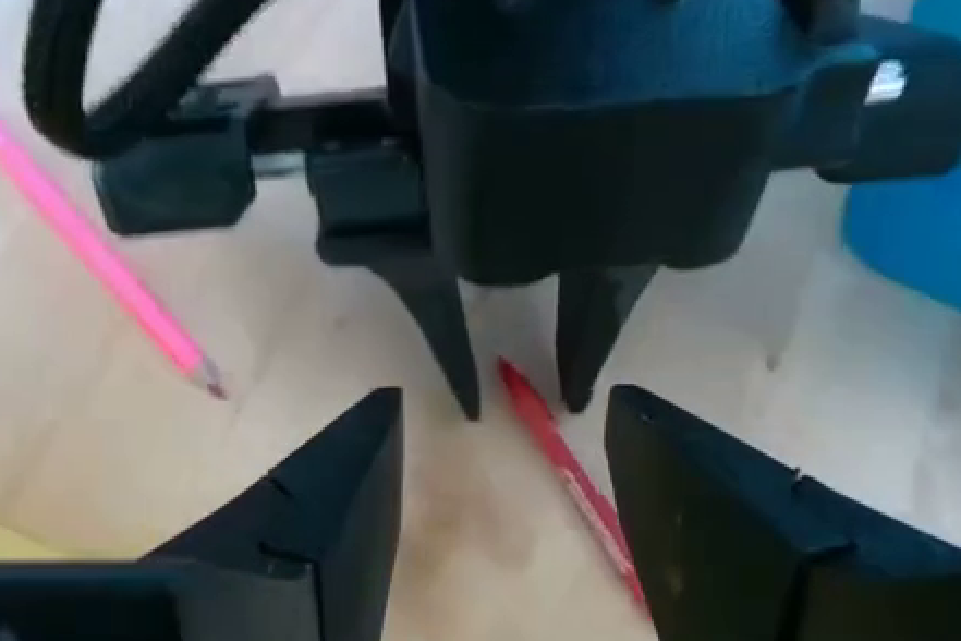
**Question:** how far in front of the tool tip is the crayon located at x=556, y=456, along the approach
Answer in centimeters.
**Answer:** About 8.3 centimeters along the axis.

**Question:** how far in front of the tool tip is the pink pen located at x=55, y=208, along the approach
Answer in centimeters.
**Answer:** About 12.7 centimeters along the axis.

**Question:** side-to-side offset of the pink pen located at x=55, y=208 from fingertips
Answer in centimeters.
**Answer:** 13.2 centimeters to the left or so.

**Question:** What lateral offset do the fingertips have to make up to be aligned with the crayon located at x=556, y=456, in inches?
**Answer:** It's 1.0 inches to the right.

